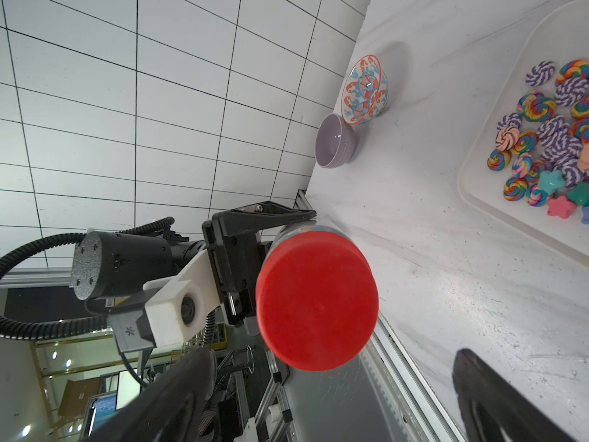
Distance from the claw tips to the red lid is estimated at 35 millimetres.
